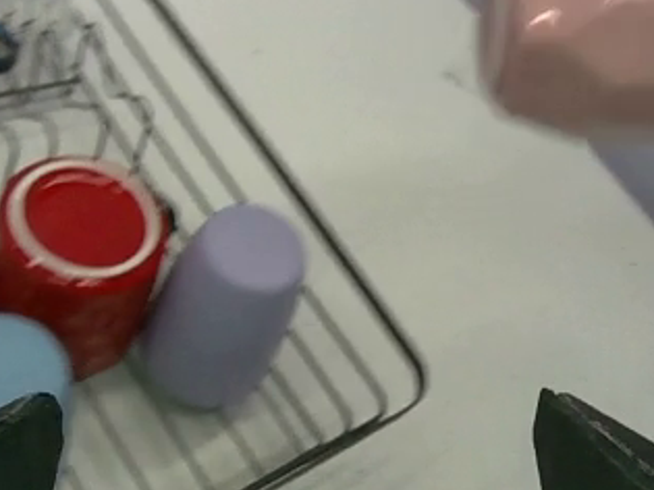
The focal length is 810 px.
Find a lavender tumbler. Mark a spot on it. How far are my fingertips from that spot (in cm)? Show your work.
Where the fingertips would meet: at (290, 456), depth ≈ 14.8 cm
Lavender tumbler: at (223, 314), depth ≈ 39.0 cm
Forward = object depth − fingertip depth = 39.0 − 14.8 = 24.2 cm
Right of the fingertips ≈ -4.6 cm
Down from the fingertips ≈ -2.8 cm
Distance = √(forward² + right² + down²) = √(24.2² + (-4.6)² + (-2.8)²) = 24.8 cm
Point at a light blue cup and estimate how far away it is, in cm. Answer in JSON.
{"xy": [1, 358], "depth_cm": 31.3}
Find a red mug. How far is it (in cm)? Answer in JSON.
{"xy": [79, 227], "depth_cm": 38.5}
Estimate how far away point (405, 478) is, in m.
0.511
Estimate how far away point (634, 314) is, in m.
0.685
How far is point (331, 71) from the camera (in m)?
0.697
